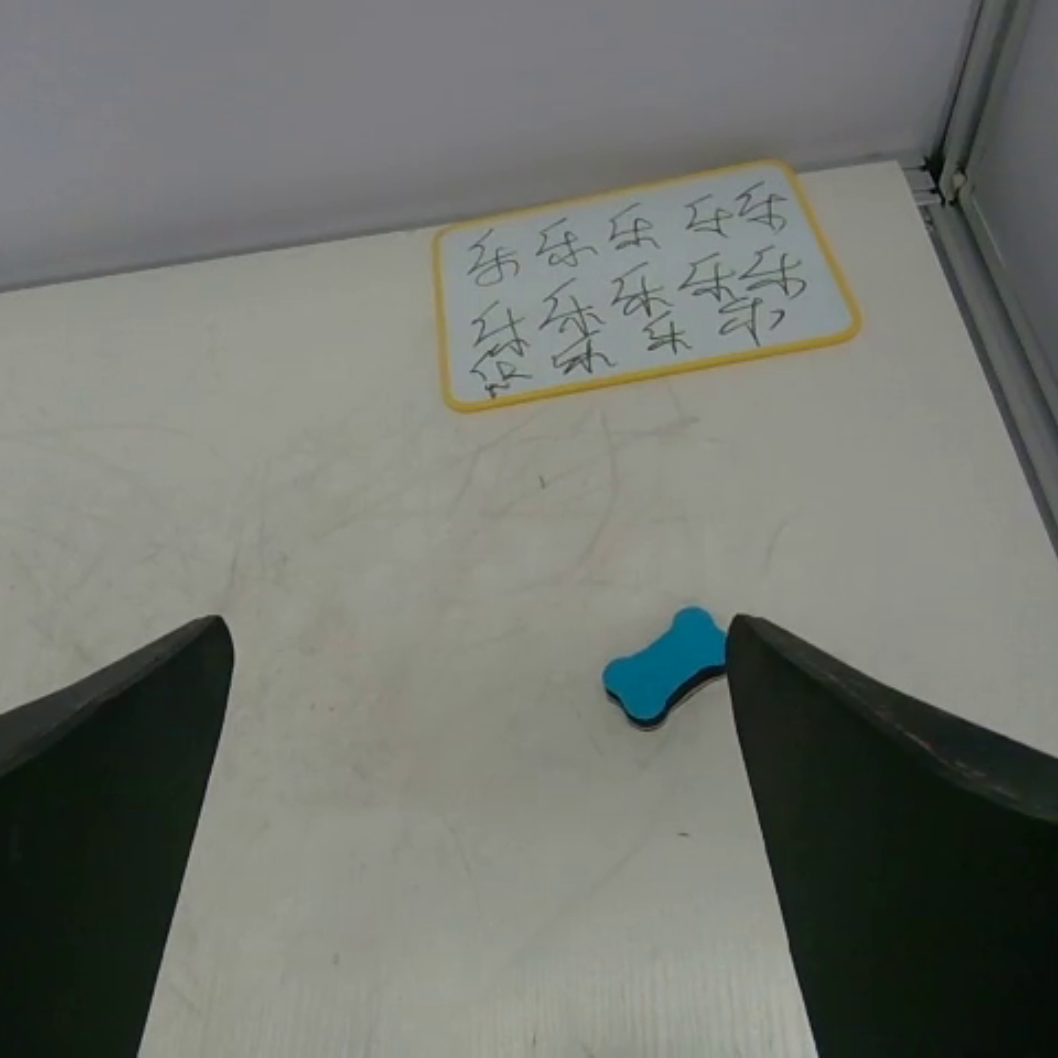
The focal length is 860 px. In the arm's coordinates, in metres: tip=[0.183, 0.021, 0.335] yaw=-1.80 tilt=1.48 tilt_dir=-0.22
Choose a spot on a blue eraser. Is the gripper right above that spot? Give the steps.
Blue eraser: pixel (649, 682)
Where the gripper would land: (608, 948)
Error right in the image ≈ 0.034 m
Error up in the image ≈ 0.129 m
Image right, in the arm's axes = (cos(yaw), sin(yaw)) = (cos(-1.80), sin(-1.80)) = (-0.227, -0.974)
Image up, in the arm's axes = (-sin(yaw), cos(yaw)) = (0.974, -0.227)
Move = error right × image right + error up × image up = 0.034 × (-0.227, -0.974) + 0.129 × (0.974, -0.227) = (0.118, -0.062) m
Target = tip + move = (0.183, 0.021) + (0.118, -0.062) = (0.301, -0.041) m
Distance to move = √(0.118² + (-0.062)²) = 0.133 m
Lined up (within 0.02 m)? 0.133 ≥ 0.02, so no
